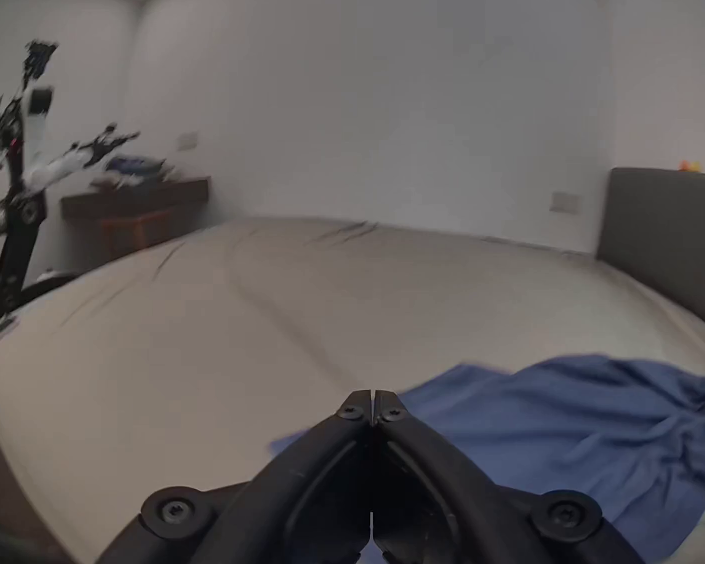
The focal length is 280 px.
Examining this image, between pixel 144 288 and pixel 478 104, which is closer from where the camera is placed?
pixel 144 288

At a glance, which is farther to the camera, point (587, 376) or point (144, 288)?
point (144, 288)

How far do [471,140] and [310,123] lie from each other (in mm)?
799

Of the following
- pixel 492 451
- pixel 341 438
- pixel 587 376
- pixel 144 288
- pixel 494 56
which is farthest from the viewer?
pixel 494 56

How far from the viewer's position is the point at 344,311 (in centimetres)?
58.8

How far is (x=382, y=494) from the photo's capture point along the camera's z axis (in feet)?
0.280

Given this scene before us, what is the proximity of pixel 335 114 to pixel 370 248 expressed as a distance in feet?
2.469

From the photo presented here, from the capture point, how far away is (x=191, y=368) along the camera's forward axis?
0.388 meters

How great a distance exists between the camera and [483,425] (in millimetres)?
297

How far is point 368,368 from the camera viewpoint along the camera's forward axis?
41.7cm

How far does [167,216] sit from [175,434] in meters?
1.339

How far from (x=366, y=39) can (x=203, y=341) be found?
1.483 meters

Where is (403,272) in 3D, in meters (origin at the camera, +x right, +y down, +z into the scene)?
(0.146, -0.027, 0.814)

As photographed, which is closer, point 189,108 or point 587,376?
point 587,376

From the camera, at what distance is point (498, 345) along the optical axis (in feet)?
1.533

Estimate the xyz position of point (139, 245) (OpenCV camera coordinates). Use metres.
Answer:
(-1.027, -0.159, 1.126)

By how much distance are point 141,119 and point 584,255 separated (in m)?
2.928

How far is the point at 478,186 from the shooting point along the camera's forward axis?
48.51 inches

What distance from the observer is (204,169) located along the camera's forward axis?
1.509m

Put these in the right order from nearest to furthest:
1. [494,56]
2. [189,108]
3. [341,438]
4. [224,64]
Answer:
[341,438]
[494,56]
[224,64]
[189,108]

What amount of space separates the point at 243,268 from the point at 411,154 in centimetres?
94.2

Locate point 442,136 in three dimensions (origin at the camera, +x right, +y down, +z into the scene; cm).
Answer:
(41.7, -69.0, 118.7)

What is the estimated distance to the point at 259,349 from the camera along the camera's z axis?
1.480 feet
